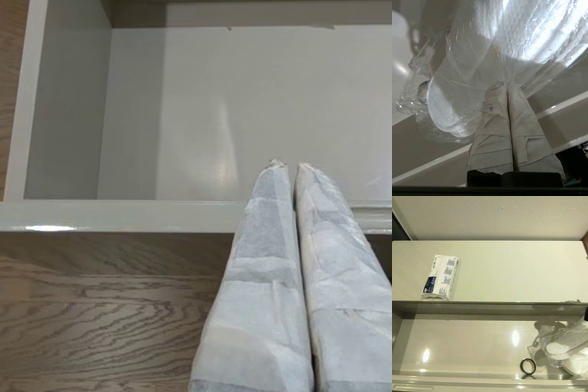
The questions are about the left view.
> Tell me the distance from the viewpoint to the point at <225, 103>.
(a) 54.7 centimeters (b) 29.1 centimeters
(a) 54.7 centimeters
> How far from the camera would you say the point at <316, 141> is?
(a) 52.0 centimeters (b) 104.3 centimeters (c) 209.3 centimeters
(a) 52.0 centimeters
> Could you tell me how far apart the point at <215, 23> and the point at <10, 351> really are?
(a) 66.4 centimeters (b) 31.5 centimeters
(a) 66.4 centimeters
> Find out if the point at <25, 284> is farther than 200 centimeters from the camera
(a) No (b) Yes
(a) No
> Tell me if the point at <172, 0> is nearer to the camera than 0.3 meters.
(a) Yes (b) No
(b) No
